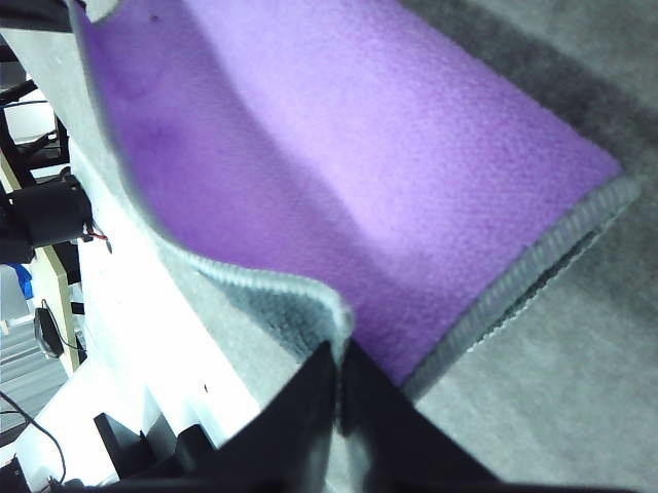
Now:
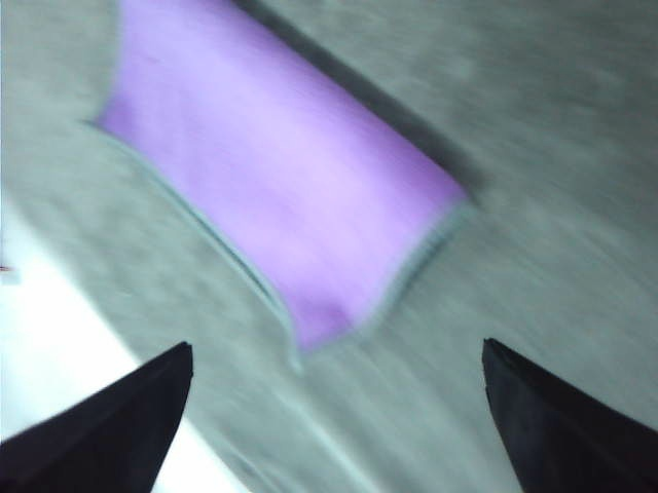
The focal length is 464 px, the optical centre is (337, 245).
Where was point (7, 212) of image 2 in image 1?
[94, 181]
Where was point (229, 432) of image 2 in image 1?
hidden
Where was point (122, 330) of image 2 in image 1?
[196, 309]
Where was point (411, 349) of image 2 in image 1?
[526, 394]
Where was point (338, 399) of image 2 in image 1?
hidden
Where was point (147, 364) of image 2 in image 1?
on the gripper
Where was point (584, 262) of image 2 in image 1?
out of view
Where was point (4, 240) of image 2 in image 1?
[96, 209]
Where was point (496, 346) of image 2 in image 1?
on the gripper
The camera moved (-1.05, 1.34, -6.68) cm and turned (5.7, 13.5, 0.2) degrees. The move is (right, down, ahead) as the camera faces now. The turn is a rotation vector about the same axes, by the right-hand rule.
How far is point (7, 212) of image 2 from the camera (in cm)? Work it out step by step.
Match in image 1: (94, 181)
Lens distortion: small
Without the rotation = (94, 181) rotated by (-5.7, -13.5, -0.2) degrees = (-65, 222)
Shift in x = -65 - 7 = -72 px
Pixels from centre = -65 - 337 = -402 px
Depth = (focal length * move right - pixels from centre * move ahead) / shift = (464 * (-1.05) - (-402) * (-6.68)) / (-72) = (-487.2 - 2685.36) / (-72) = -3172.56 / (-72) = 44.1 cm
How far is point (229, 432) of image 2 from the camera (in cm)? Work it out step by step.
Match in image 1: hidden, so can't triangulate
Estimated depth: about 31.8 cm
